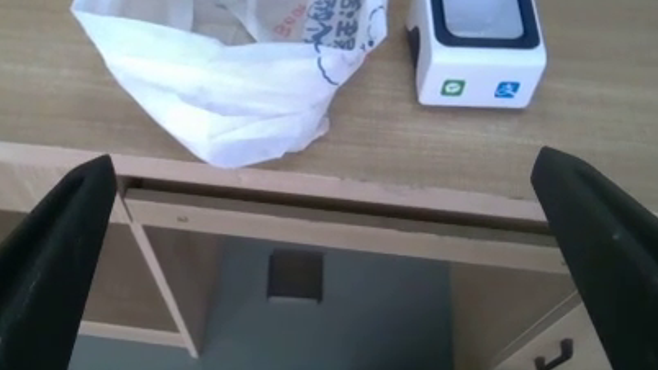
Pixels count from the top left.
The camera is 351 mm above the table.
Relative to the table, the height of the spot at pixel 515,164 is 0 mm.
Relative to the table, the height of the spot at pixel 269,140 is 28 mm.
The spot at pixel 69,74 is 0 mm above the table.
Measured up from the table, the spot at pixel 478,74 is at 41 mm.
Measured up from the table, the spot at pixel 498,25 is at 61 mm.
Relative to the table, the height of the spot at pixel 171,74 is 67 mm.
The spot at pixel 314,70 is 65 mm above the table.
